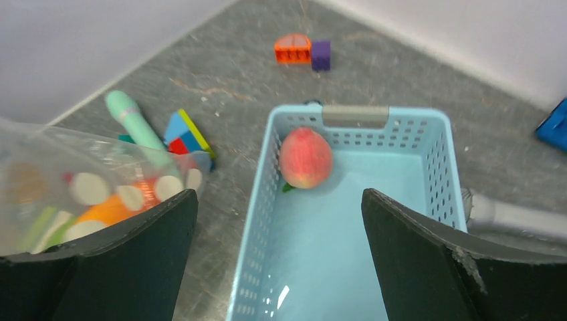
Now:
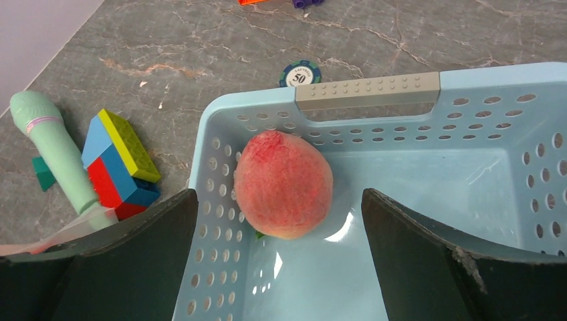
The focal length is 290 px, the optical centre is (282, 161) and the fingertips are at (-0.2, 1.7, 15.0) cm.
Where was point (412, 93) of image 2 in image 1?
[377, 115]
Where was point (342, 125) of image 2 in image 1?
[340, 130]
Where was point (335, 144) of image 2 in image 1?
[334, 143]
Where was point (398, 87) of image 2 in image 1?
[371, 111]
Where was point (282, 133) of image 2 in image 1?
[311, 129]
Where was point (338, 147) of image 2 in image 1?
[335, 145]
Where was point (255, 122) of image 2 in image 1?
[296, 122]
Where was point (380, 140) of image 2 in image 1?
[359, 143]
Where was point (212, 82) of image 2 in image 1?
[255, 104]
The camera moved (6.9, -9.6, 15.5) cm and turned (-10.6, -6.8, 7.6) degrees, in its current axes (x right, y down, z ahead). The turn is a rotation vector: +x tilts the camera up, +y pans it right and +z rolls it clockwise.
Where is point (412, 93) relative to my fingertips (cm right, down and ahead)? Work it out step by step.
In image 1: (377, 115)
Lens distortion: small
With the camera's turn undone = (377, 115) rotated by (10.6, 6.8, -7.6) degrees = (412, 38)
Disparity in y = 38 - 93 = -55 px
Pixels from centre = 38 - 161 = -123 px
Depth = (focal length * move down - pixels from centre * move ahead) / disparity = (290 * (-9.6) - (-123) * 15.5) / (-55) = (-2784 - (-1906.5)) / (-55) = -877.5 / (-55) = 16.0 cm
Right of the camera = (x - centre x) * depth / focal length = (412 - 282) * 16.0 / 290 = 7.2 cm
Down from the camera = (y - centre y) * depth / focal length = (93 - 161) * 16.0 / 290 = -3.8 cm
From the fingertips = (right, down, depth) - fingertips = (7.2, -3.8, 16.0) - (-0.2, 1.7, 15.0) = (7.4, -5.5, 1.0) cm
Would closing now pinch that exact spot? no
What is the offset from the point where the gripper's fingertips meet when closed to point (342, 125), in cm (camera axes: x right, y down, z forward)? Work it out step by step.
In image 1: (340, 130)
Lens distortion: small
With the camera's turn undone = (340, 130) rotated by (10.6, 6.8, -7.6) degrees = (371, 62)
Disparity in y = 62 - 125 = -63 px
Pixels from centre = 62 - 161 = -99 px
Depth = (focal length * move down - pixels from centre * move ahead) / disparity = (290 * (-9.6) - (-99) * 15.5) / (-63) = (-2784 - (-1534.5)) / (-63) = -1249.5 / (-63) = 19.8 cm
Right of the camera = (x - centre x) * depth / focal length = (342 - 282) * 19.8 / 290 = 4.1 cm
Down from the camera = (y - centre y) * depth / focal length = (125 - 161) * 19.8 / 290 = -2.5 cm
From the fingertips = (right, down, depth) - fingertips = (4.1, -2.5, 19.8) - (-0.2, 1.7, 15.0) = (4.3, -4.2, 4.8) cm
Would closing now pinch that exact spot? no
